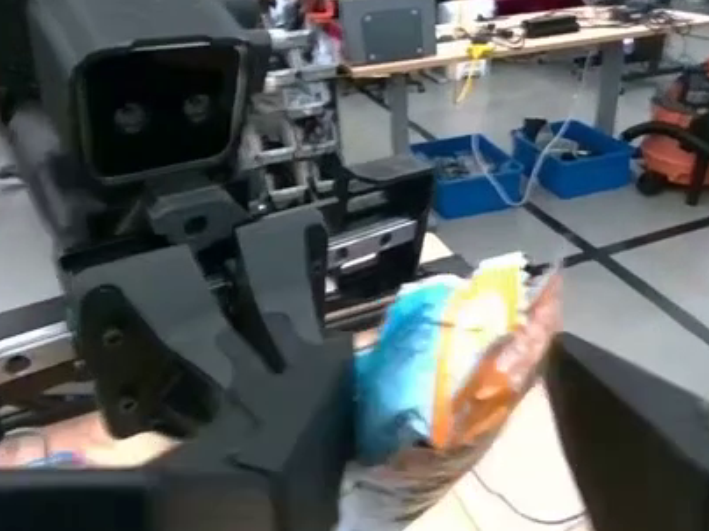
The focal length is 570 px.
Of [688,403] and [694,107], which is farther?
[694,107]

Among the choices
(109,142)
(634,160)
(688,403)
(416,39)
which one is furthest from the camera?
(634,160)

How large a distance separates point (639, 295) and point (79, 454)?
6.547 ft

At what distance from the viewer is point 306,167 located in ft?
7.762

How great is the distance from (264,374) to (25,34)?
0.137 m

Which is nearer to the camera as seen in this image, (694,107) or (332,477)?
(332,477)

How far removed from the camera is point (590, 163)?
8.942 feet

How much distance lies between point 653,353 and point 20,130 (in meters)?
1.963

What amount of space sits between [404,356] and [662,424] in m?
0.036

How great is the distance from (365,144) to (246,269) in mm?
3510

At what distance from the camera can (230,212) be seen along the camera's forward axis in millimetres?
168

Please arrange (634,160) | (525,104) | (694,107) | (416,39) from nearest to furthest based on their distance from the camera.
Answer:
(416,39) < (694,107) < (634,160) < (525,104)

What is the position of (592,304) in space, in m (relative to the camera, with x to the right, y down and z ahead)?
(0.888, 0.144, 2.042)

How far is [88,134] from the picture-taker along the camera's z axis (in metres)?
0.147

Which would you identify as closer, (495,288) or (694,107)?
(495,288)

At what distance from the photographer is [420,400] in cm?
8.1

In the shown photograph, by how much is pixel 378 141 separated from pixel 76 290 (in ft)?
11.749

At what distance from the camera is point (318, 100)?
7.253 ft

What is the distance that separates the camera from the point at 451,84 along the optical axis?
4404 millimetres

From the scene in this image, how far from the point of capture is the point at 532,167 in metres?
2.864

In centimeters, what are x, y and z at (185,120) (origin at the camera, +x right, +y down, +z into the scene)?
(-4.7, -4.1, 16.0)

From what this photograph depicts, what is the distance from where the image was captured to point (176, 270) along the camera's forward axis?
14.5 cm

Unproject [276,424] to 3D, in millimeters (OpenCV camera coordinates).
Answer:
(-9, 19, 68)
